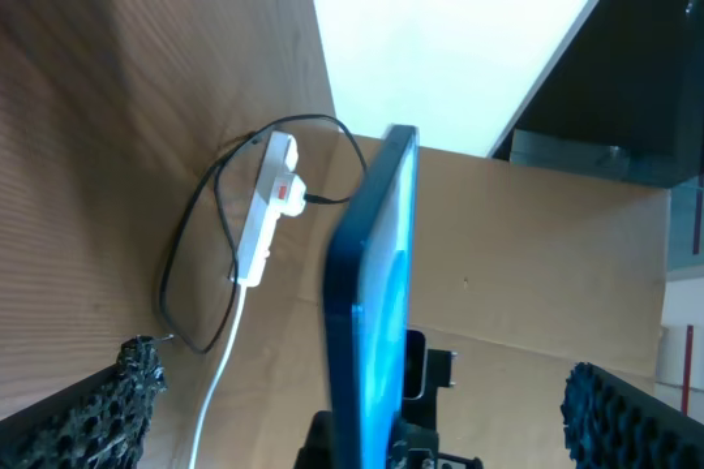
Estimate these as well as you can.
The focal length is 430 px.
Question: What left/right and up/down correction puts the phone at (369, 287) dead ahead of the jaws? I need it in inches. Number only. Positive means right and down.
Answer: 0.1, -0.9

